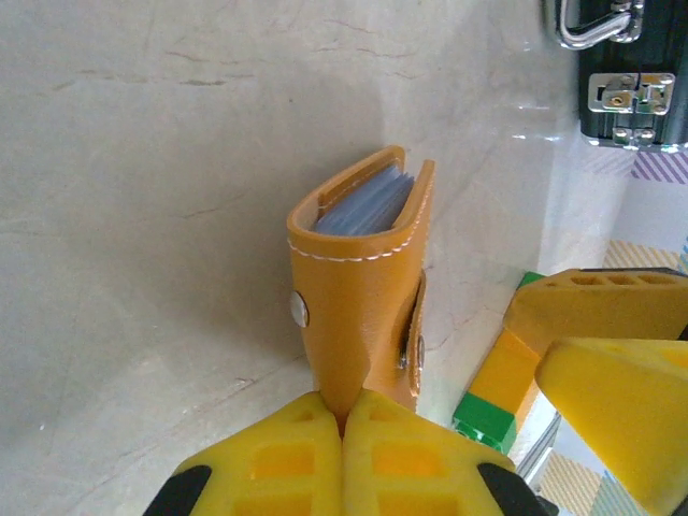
- range offset the spot at pixel (490, 263) behind the spot at pixel (624, 331): 3.7 inches
- the spot at pixel (270, 358) to the spot at pixel (341, 374) depth separation: 1.8 inches
- the spot at pixel (638, 448) → the card holder near (360, 290) length: 3.0 inches
